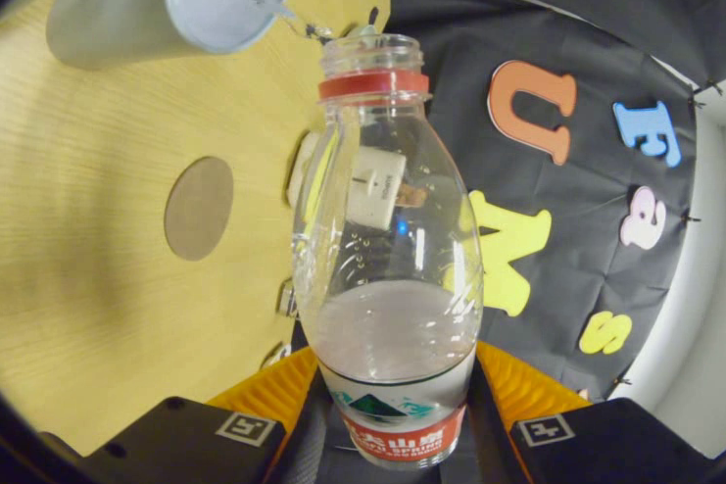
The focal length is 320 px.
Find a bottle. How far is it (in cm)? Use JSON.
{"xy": [390, 247], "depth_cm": 8.4}
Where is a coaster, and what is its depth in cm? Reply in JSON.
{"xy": [199, 208], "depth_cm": 25.0}
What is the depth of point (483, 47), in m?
0.822
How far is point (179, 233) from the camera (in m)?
0.226
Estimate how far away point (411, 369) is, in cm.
8.9
